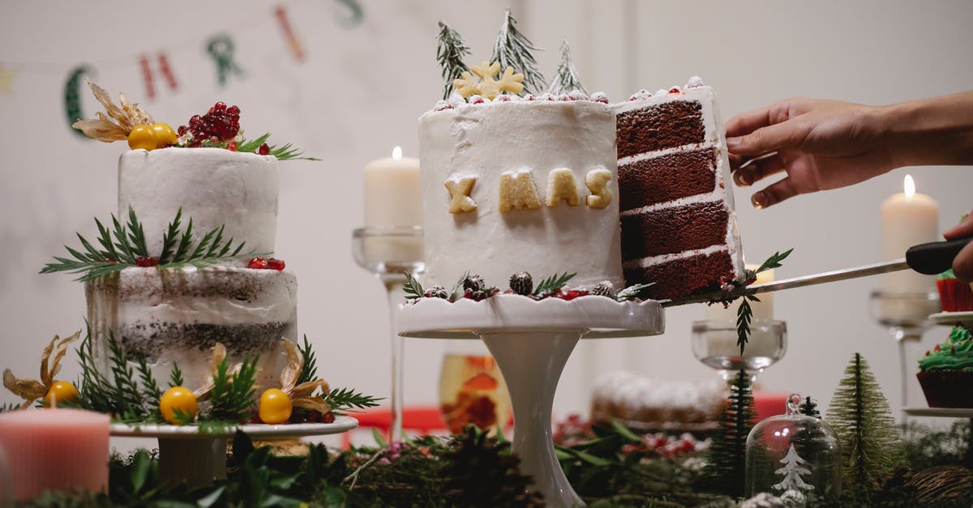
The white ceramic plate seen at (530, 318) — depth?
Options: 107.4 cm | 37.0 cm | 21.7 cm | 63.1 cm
107.4 cm
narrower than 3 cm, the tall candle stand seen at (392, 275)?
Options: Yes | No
No
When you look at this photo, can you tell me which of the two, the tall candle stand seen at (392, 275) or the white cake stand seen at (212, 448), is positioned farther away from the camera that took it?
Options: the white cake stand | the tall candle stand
the tall candle stand
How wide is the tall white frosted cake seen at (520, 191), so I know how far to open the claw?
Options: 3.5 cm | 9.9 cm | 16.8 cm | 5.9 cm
16.8 cm
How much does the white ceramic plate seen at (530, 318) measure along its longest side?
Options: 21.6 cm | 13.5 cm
21.6 cm
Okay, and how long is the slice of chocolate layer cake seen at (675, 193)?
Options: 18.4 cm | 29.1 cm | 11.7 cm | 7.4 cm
18.4 cm
